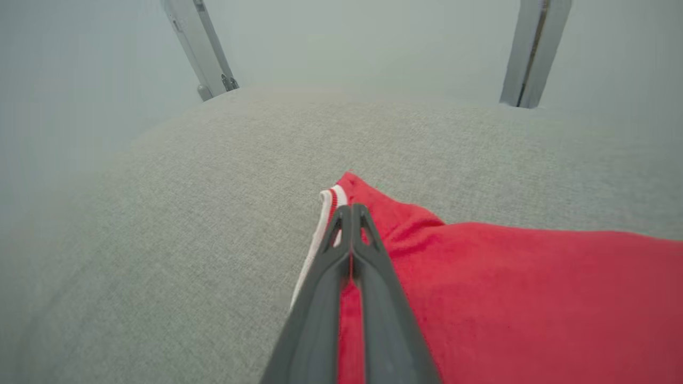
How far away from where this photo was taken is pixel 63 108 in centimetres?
71.1

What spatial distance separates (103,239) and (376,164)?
0.27 m

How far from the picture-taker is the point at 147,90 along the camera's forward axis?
88.0 centimetres

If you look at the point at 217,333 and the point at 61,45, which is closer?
the point at 217,333

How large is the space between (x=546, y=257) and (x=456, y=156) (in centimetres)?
13.1

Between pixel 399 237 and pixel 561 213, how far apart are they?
0.403ft

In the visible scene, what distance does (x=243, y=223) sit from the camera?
215mm

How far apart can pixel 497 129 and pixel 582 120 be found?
95mm

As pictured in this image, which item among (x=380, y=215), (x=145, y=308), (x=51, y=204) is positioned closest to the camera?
(x=380, y=215)

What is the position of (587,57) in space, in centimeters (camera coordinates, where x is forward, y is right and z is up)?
(44.3, 44.0, 23.6)

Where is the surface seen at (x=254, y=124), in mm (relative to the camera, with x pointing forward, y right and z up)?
(356, -116, 90)

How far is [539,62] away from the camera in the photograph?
49.2 centimetres

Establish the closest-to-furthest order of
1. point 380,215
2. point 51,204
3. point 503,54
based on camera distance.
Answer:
point 380,215
point 51,204
point 503,54

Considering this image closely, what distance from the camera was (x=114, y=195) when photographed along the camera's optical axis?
0.954ft

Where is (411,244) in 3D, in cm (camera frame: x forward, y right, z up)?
(13.7, 3.7, -2.8)

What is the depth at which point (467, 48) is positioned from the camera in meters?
0.54

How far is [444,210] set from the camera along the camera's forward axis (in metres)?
0.19

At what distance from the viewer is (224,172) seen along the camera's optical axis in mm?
276

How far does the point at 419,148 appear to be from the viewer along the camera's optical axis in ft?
0.83

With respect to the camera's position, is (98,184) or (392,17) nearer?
(98,184)

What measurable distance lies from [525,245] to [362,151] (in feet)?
0.55

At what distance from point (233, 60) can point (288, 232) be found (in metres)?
1.04
